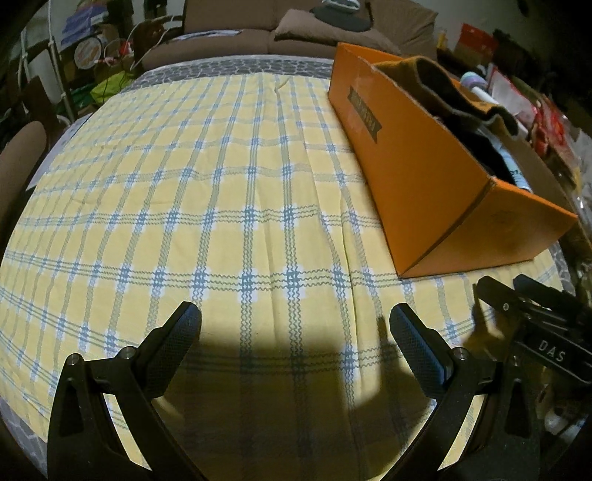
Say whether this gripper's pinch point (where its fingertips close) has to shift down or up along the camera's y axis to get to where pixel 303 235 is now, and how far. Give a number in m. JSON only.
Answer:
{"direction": "up", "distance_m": 0.038}

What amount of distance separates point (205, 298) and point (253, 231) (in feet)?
0.171

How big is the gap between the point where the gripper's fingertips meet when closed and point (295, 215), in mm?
57

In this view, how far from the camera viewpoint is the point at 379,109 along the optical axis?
0.466ft

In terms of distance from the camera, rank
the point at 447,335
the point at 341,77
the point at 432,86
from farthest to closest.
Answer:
the point at 341,77, the point at 432,86, the point at 447,335

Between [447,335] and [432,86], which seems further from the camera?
[432,86]

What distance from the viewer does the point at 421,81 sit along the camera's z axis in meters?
0.140

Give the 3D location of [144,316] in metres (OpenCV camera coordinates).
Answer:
(-0.089, 0.045, 0.108)

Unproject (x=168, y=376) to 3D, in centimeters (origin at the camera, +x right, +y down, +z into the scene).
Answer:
(-4.9, 5.4, 6.8)

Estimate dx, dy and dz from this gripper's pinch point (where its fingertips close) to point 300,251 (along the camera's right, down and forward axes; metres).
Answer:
(0.004, -0.028, 0.011)

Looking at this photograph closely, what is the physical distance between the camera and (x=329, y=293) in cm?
12.8

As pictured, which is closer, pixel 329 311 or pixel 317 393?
pixel 317 393

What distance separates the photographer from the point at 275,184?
170mm

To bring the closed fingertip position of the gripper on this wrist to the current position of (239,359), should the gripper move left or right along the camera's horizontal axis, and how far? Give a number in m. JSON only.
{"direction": "left", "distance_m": 0.028}

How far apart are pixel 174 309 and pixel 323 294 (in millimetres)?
86

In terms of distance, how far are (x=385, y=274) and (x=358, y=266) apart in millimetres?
20

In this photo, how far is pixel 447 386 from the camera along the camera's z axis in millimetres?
52

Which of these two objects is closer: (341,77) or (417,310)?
(417,310)

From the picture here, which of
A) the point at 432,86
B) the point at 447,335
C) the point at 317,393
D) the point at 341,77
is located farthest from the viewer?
the point at 341,77

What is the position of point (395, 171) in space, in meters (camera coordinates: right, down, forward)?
(0.067, -0.045, 0.137)

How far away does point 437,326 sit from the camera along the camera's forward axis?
12.3cm

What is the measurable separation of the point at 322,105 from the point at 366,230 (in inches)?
8.06

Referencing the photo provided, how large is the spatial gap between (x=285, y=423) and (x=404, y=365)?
0.243 ft

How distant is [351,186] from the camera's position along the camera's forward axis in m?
0.182

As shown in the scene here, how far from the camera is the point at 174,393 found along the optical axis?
8.8 cm

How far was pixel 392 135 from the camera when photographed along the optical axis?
13.2 cm

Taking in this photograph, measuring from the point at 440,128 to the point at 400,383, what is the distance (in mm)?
137
